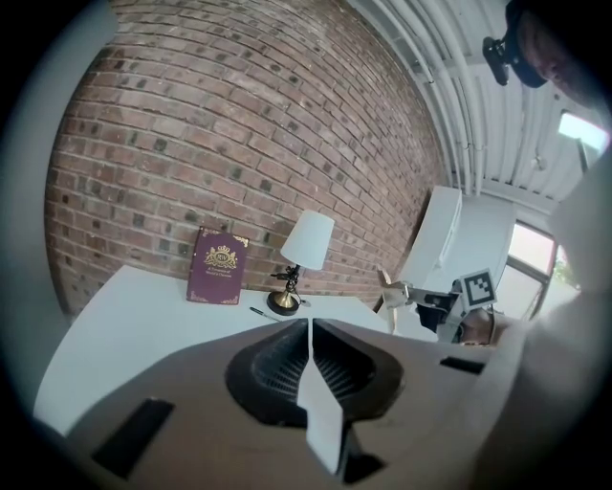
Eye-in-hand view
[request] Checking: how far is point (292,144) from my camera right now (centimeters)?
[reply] 45.2 centimeters
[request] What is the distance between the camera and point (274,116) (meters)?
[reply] 0.384 meters
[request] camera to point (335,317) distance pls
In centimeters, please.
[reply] 61.9 centimeters
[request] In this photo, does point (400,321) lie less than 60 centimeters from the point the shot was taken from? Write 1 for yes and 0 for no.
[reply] 0
